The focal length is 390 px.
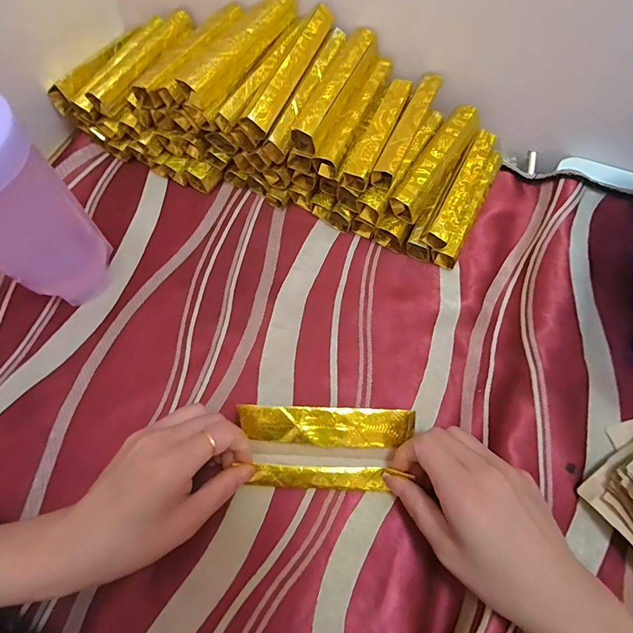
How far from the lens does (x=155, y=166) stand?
0.39m

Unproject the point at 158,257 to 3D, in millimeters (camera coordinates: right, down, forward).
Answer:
(-145, -54, 355)

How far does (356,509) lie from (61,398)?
0.24 metres

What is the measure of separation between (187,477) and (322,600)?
12.3cm

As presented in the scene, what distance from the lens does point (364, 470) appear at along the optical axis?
280 millimetres

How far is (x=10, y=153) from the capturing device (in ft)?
0.70

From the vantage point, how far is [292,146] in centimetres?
32.5

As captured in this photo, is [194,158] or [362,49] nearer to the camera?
[362,49]

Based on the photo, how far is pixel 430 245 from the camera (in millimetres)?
336

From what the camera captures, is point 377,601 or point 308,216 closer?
point 377,601

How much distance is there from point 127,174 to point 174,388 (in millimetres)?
235

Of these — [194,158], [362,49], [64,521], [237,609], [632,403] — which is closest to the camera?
[64,521]

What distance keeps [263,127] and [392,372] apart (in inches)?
8.81

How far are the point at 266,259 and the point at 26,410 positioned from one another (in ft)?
0.74

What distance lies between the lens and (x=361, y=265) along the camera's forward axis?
352mm

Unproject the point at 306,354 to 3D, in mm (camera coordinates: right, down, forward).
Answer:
(-8, 31, 319)

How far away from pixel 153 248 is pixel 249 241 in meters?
0.09

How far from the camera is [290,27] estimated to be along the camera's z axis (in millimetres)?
349

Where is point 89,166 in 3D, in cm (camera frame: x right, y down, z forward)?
(-23.0, -15.2, 39.2)

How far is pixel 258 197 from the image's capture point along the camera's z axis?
383 mm

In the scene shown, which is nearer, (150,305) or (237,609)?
(237,609)

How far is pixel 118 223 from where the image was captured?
367 mm

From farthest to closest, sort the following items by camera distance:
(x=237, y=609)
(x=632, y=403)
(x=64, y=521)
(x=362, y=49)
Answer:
(x=362, y=49)
(x=632, y=403)
(x=237, y=609)
(x=64, y=521)
